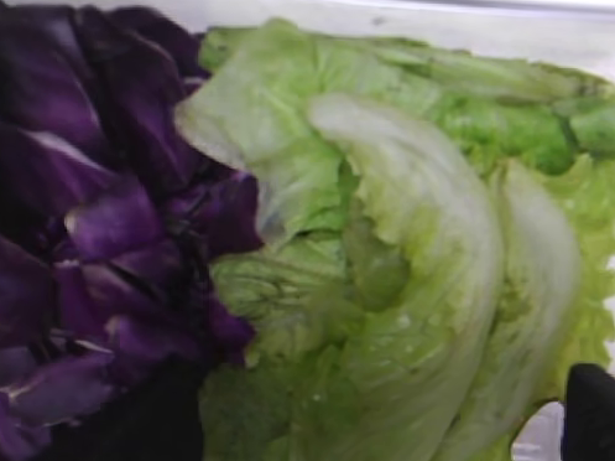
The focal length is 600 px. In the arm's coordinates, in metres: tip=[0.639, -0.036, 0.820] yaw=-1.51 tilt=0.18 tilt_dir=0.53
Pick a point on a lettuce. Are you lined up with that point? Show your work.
Lettuce: at (392, 324)
Going straight down, the gripper lands at: (384, 396)
Gap right in the image ≈ 0.001 m
Gap up in the image ≈ 0.015 m
Image right, in the arm's axes = (cos(yaw), sin(yaw)) = (cos(-1.51), sin(-1.51)) = (0.061, -0.998)
Image up, in the arm's axes = (-sin(yaw), cos(yaw)) = (0.998, 0.061)
Move = gap right * image right + gap up * image up = 0.001 * (0.061, -0.998) + 0.015 * (0.998, 0.061) = (0.015, 0.000) m
Goal = tip + move = (0.639, -0.036) + (0.015, 0.000) = (0.654, -0.036) m
Length of the move = sqrt(0.015^2 + 0.000^2) = 0.015 m
Lined up (within 0.02 m)? 0.015 < 0.02, so yes
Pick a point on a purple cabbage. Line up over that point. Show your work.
Purple cabbage: at (84, 212)
Going straight down, the gripper lands at: (384, 396)
Gap right in the image ≈ -0.065 m
Gap up in the image ≈ 0.036 m
Image right, in the arm's axes = (cos(yaw), sin(yaw)) = (cos(-1.51), sin(-1.51)) = (0.061, -0.998)
Image up, in the arm's axes = (-sin(yaw), cos(yaw)) = (0.998, 0.061)
Move = gap right * image right + gap up * image up = -0.065 * (0.061, -0.998) + 0.036 * (0.998, 0.061) = (0.032, 0.067) m
Goal = tip + move = (0.639, -0.036) + (0.032, 0.067) = (0.671, 0.031) m
Length of the move = sqrt(0.032^2 + 0.067^2) = 0.074 m
Lined up before the move (within 0.02 m)? 0.074 >= 0.02, so no
